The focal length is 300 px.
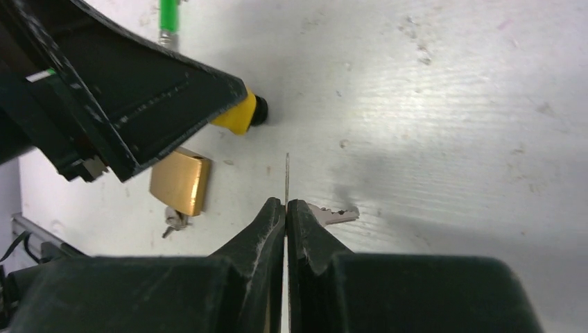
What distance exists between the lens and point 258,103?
210 mm

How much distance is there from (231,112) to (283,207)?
0.241 feet

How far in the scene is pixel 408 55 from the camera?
160 millimetres

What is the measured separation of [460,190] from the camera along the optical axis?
149mm

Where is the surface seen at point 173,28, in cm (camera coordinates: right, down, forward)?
(-10.7, -12.5, 27.1)

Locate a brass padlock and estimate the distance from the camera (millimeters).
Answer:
(180, 182), 259 millimeters

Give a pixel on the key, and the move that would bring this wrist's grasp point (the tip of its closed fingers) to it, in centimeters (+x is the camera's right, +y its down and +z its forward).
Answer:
(287,173), offset (0.0, -1.3, 5.8)

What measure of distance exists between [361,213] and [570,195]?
0.095m

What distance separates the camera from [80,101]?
112 millimetres

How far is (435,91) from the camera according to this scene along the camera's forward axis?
0.154 meters

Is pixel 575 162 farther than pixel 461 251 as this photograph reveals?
No

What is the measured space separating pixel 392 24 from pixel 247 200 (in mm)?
155

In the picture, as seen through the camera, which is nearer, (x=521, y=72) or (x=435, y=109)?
(x=521, y=72)

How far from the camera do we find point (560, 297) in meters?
0.129

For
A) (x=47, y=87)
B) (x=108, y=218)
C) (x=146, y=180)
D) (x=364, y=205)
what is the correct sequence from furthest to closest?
1. (x=108, y=218)
2. (x=146, y=180)
3. (x=364, y=205)
4. (x=47, y=87)

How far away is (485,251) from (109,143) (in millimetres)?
177

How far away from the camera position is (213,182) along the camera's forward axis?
0.257 m

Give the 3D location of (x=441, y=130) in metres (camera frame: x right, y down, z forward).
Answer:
(0.076, -0.018, 0.153)

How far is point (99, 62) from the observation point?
0.406 feet
